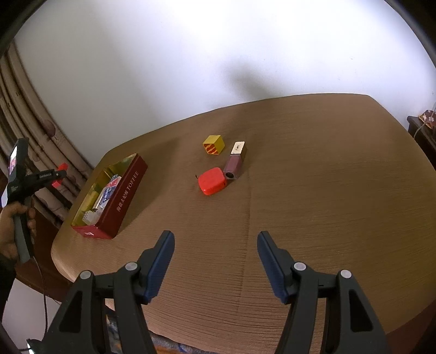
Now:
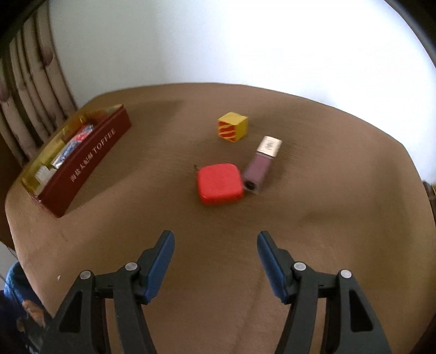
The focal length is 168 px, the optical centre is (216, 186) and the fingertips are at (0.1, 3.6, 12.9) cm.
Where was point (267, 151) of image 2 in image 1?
[236, 151]
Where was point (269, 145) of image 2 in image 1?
[237, 147]
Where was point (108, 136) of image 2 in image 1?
[134, 177]
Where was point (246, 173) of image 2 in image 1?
[225, 169]
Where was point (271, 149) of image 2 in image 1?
[238, 149]
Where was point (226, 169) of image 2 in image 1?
[214, 171]
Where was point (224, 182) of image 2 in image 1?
[214, 179]
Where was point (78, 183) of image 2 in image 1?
[122, 212]
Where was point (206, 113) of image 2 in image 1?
[195, 141]
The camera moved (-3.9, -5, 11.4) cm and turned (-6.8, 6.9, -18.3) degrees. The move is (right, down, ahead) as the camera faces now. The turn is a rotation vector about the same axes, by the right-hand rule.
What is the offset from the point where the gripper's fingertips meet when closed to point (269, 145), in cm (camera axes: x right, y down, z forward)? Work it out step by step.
In image 1: (237, 147)
Lens distortion: too large to triangulate
Depth ≈ 20.5 cm
Right of the camera ≈ 6.9 cm
Down from the camera ≈ -5.2 cm
Offset = (right, down, depth) − fingertips = (6.9, -5.2, 20.5) − (0.1, 3.6, 12.9) = (6.8, -8.8, 7.6) cm
Would the fingertips close on that exact spot? no
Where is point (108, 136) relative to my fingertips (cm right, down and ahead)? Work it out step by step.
In image 1: (134, 177)
Lens distortion: too large to triangulate
Depth ≈ 24.4 cm
Right of the camera ≈ -19.2 cm
Down from the camera ≈ -8.9 cm
Offset = (right, down, depth) − fingertips = (-19.2, -8.9, 24.4) − (0.1, 3.6, 12.9) = (-19.3, -12.5, 11.5) cm
Would the fingertips close on that exact spot? no
